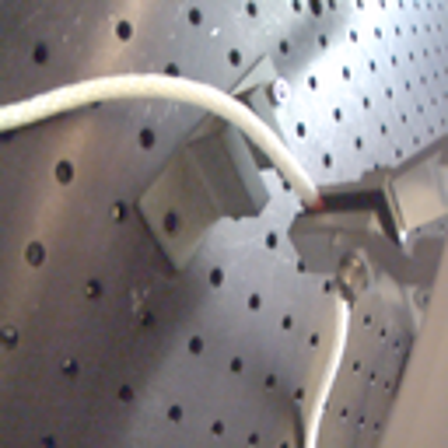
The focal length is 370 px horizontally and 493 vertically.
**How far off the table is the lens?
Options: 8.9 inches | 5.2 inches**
5.2 inches

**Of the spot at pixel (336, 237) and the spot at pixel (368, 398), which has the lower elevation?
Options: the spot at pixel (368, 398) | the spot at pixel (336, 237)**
the spot at pixel (368, 398)

